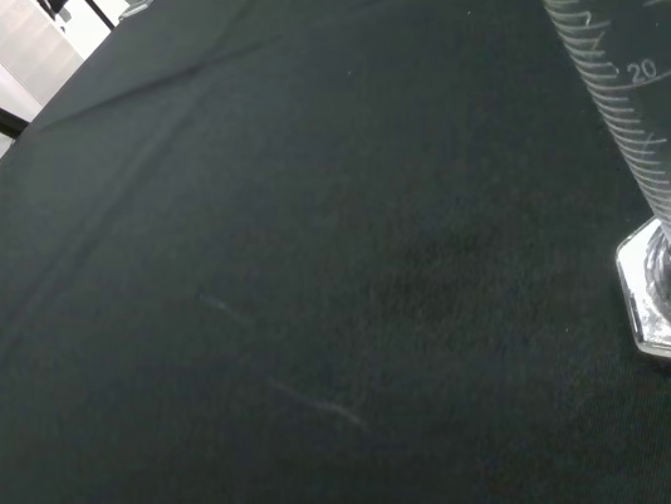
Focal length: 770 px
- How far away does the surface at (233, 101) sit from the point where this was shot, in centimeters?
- 45.2 cm
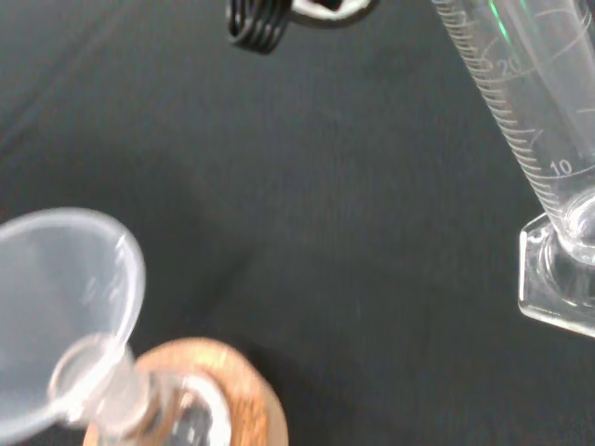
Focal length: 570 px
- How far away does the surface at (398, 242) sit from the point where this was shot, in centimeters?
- 28.6 cm
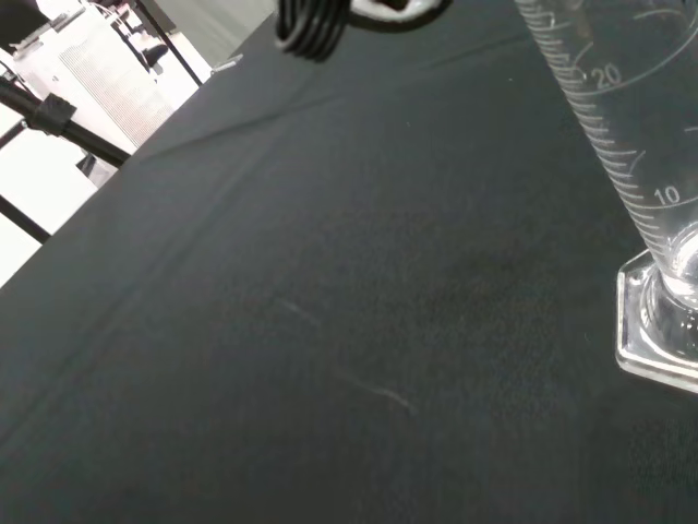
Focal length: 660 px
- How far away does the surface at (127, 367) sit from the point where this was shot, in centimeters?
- 36.4 cm
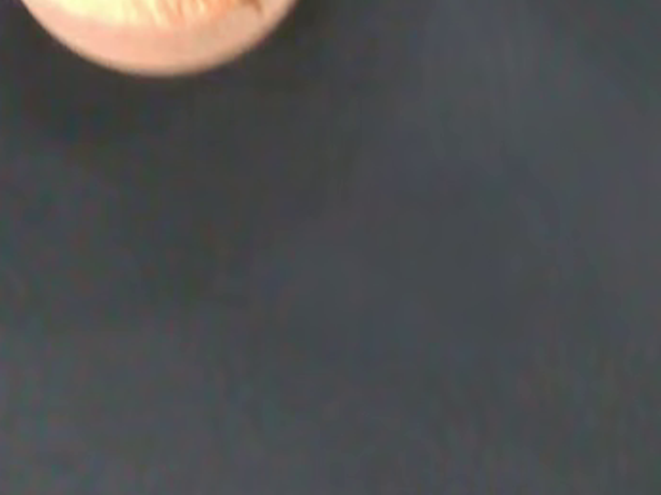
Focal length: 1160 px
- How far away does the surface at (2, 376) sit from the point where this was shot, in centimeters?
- 28.9 cm
